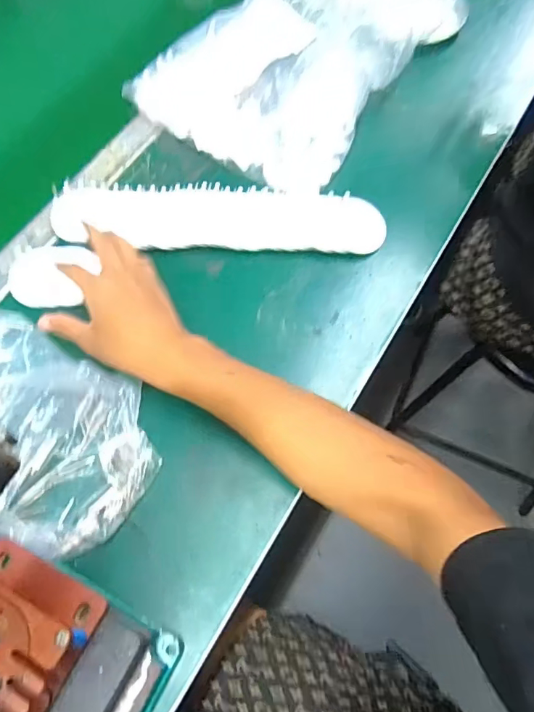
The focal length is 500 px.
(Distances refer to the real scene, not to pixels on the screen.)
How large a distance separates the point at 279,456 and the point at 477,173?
0.398 m

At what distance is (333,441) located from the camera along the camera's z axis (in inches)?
14.29

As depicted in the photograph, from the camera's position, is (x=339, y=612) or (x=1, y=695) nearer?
(x=1, y=695)

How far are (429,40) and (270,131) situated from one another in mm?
216

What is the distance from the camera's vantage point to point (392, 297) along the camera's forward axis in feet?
1.619

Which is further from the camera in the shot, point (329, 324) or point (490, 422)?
point (490, 422)

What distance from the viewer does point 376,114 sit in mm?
608

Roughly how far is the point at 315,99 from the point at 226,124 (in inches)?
3.88

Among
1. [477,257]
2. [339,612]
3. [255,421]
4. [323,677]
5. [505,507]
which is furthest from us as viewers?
[505,507]

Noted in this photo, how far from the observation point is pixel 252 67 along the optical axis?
0.573 metres

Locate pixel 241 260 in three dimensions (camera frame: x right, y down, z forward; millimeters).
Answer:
(-27, -93, 507)

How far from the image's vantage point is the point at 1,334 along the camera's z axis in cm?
42.2

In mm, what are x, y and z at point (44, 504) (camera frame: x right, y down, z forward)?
(-178, 118, 375)

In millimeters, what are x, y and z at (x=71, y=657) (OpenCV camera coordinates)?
(-118, 182, 276)

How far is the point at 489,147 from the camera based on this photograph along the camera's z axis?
596 millimetres

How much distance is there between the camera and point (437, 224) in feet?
1.765

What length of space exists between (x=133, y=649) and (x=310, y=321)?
0.312m

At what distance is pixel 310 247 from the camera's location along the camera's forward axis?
20.28 inches

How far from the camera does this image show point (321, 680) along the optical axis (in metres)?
0.473

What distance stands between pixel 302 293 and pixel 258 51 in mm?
279

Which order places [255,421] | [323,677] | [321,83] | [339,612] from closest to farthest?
[255,421] < [323,677] < [321,83] < [339,612]

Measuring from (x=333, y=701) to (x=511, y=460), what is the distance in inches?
34.72

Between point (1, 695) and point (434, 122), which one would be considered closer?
point (1, 695)
